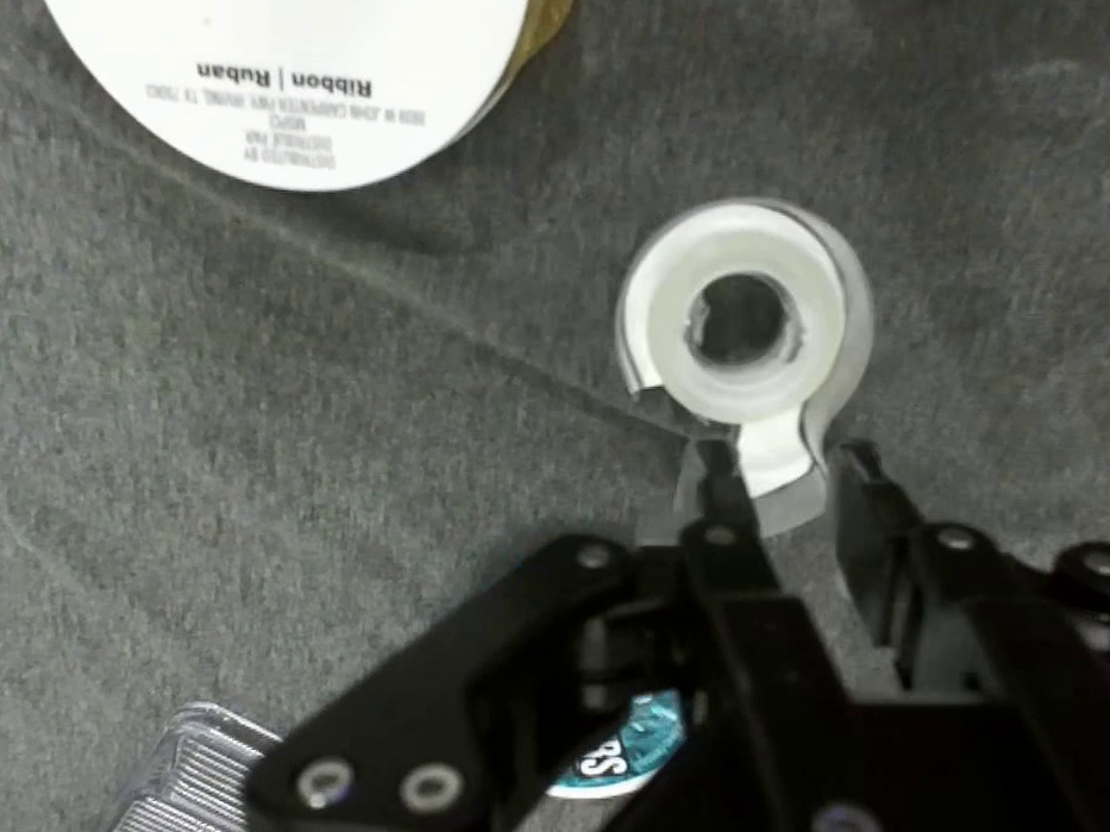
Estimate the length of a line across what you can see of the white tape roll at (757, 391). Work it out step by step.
Actual size ~ 5.5 cm
Edges: (694, 416), (858, 259)
Size in pixels = sqrt((858 - 694)**2 + (416 - 259)**2) = 227 px
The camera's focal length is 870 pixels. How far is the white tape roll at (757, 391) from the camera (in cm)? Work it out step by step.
Depth = focal length * actual size / size in pixels = 870 * 5.5 / 227 = 21.1 cm
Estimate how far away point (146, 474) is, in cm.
24.6
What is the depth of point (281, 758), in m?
0.084
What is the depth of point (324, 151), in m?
0.181
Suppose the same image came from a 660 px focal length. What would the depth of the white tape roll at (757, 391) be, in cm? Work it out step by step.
Depth = focal length * actual size / size in pixels = 660 * 5.5 / 227 = 16.0 cm
